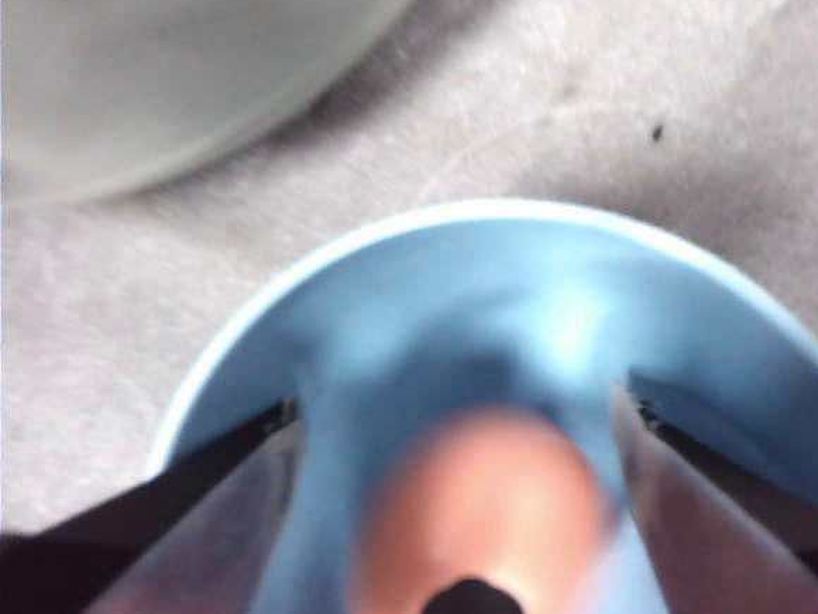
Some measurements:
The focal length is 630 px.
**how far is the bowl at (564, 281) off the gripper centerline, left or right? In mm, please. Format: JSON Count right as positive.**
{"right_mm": 20}

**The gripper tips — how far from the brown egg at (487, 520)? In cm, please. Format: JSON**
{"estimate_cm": 2.3}

